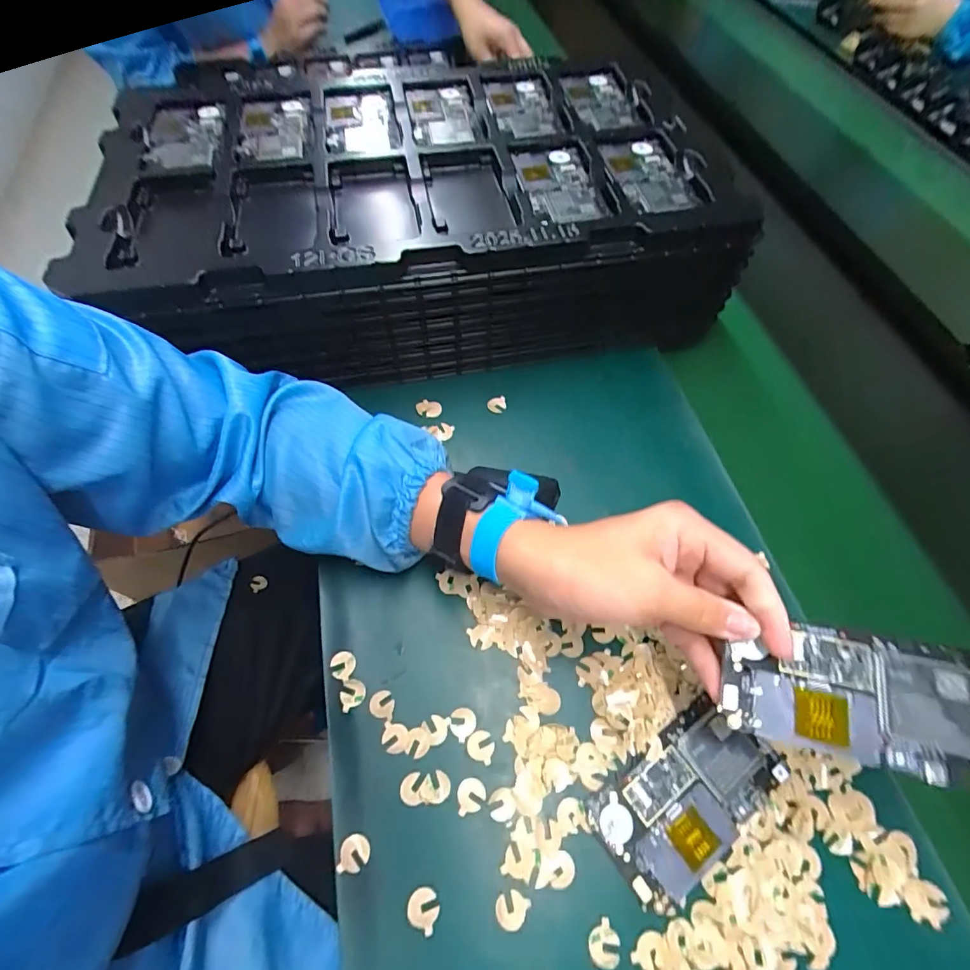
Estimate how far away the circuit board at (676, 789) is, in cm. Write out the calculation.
Endpoints: (767, 746), (636, 896)
Physical size: about 12.5 cm
Apparent size = sqrt((767 - 636)^2 + (896 - 746)^2) = 199 px
Focal length: about 470 px
Distance = focal length * physical size / apparent size = 470 * 12.5 / 199 = 29.5 cm
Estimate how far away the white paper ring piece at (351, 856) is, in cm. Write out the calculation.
Endpoints: (353, 833), (353, 874)
Physical size: about 2.5 cm
Apparent size = 874 - 833 = 41 px
Distance = focal length * physical size / apparent size = 470 * 2.5 / 41 = 28.7 cm
